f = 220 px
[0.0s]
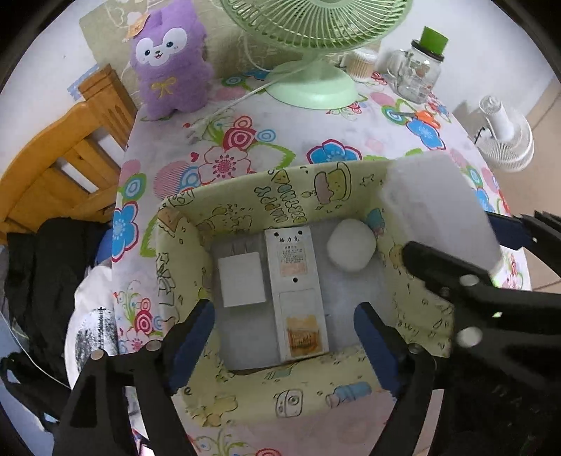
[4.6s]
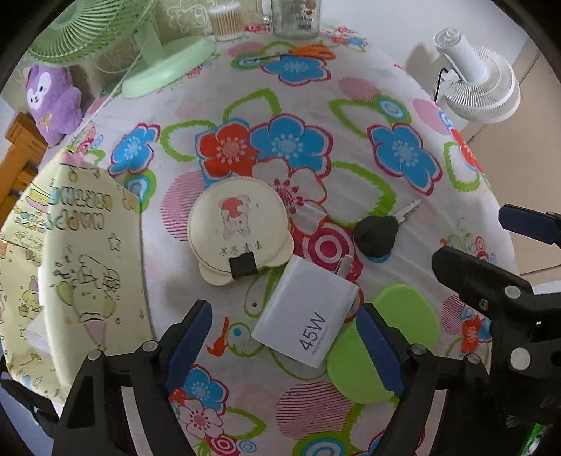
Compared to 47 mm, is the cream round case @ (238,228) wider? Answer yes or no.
Yes.

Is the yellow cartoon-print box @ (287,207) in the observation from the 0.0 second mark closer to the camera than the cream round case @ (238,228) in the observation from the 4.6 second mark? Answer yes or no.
No.

